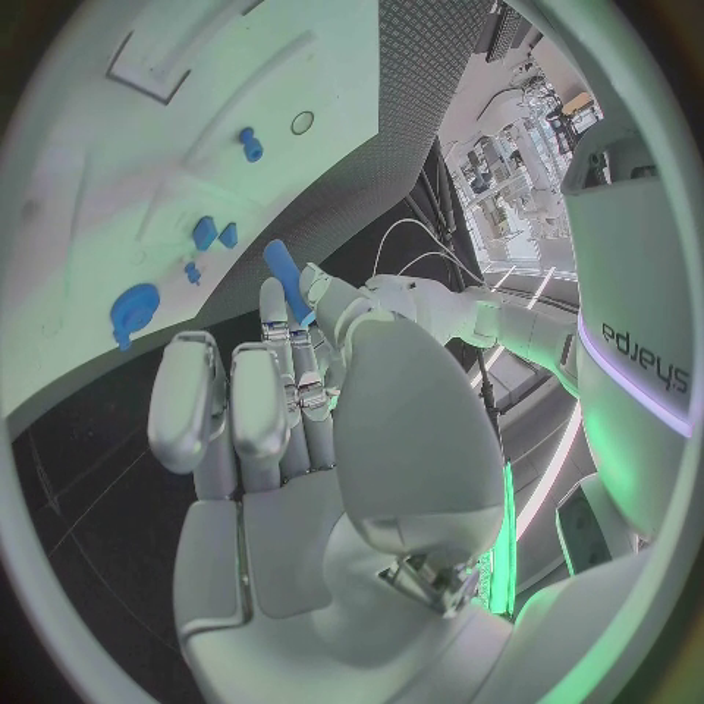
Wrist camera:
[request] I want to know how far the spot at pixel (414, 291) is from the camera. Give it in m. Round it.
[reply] 0.30
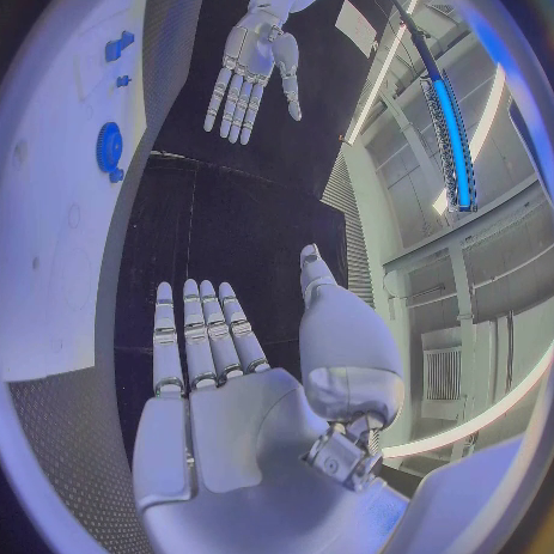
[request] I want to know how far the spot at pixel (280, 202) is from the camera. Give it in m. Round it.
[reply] 1.00
